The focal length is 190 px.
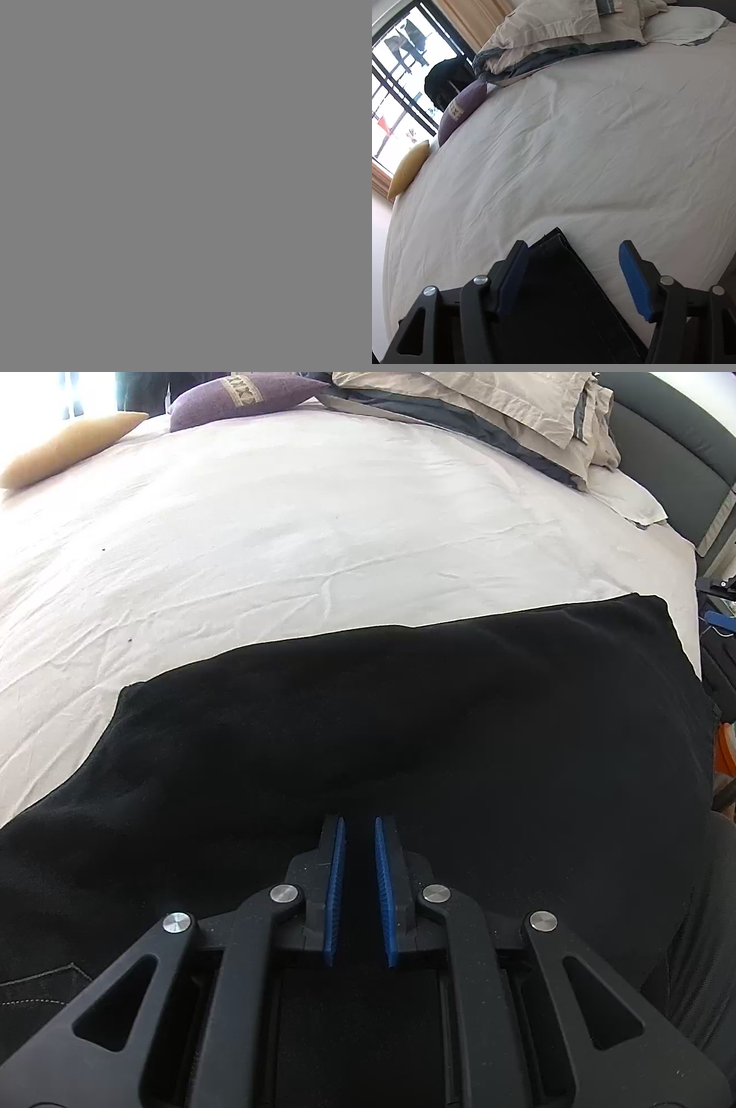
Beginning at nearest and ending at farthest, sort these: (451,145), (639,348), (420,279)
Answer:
(639,348) < (420,279) < (451,145)

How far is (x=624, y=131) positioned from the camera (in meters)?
0.23

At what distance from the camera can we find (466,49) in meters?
1.67

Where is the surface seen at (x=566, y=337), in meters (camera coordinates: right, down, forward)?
(0.007, 0.133, 0.122)

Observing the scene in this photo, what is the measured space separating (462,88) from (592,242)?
7.125ft

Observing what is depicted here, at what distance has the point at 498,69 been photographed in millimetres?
791

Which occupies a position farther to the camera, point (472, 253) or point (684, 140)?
point (472, 253)

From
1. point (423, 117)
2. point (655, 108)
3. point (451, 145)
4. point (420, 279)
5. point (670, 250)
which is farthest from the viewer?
point (423, 117)

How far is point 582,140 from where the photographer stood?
266mm

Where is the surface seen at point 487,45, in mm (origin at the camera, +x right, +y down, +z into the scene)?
(-338, -662, 704)

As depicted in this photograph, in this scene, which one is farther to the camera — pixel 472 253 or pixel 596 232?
pixel 472 253

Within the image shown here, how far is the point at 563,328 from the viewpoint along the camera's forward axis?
130 mm

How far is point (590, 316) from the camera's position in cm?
12.5

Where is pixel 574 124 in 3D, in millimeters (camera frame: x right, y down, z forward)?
(33, -96, 303)

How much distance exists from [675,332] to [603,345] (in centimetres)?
10.4

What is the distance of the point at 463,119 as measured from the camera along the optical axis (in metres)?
0.83

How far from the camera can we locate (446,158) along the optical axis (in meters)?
0.62

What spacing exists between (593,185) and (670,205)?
88mm

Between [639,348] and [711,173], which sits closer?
[639,348]

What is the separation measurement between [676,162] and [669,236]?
8.2 centimetres

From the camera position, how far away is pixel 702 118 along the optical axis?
0.18 m

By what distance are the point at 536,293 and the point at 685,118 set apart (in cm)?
26.9

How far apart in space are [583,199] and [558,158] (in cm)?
8.6
